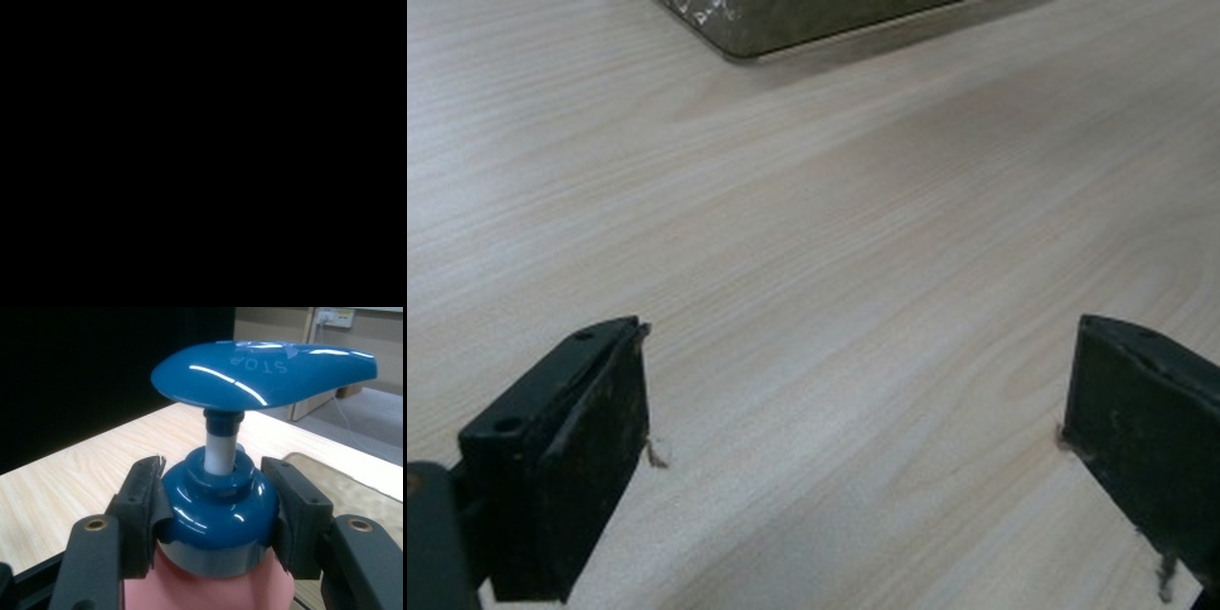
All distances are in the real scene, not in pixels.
line length the spot at pixel (247, 420) to the spot at pixel (164, 412) ... 0.175 metres
the spot at pixel (136, 546)-the spot at pixel (278, 322) closer to camera ... the spot at pixel (136, 546)
the spot at pixel (368, 423) depth from viewpoint ... 1.915 metres
the spot at pixel (13, 436) camera depth ... 0.799 metres
the spot at pixel (294, 407) distance from the spot at pixel (278, 322) ... 0.533 metres
the spot at pixel (247, 420) distance from viewpoint ... 0.554 metres
the spot at pixel (294, 407) distance from lens ... 1.830 metres
distance between the spot at pixel (136, 546) and the spot at pixel (368, 423) ... 2.189 metres
